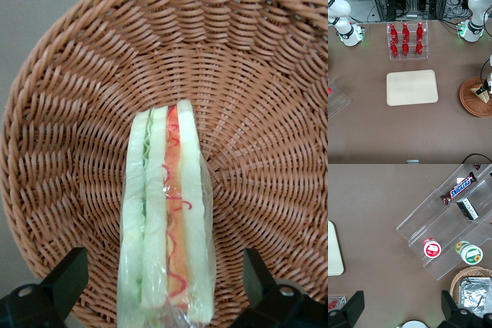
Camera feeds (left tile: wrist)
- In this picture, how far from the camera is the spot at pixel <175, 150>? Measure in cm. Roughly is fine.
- I'd estimate 17 centimetres.
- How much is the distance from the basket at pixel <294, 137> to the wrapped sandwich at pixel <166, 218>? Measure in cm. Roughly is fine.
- I get 13 centimetres.
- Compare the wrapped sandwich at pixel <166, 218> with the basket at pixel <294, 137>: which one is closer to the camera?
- The wrapped sandwich.
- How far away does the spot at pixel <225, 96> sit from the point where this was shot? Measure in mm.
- Roughly 214 millimetres from the viewpoint.
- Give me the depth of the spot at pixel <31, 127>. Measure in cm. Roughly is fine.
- Roughly 21 centimetres.
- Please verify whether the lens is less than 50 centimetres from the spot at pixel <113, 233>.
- Yes.
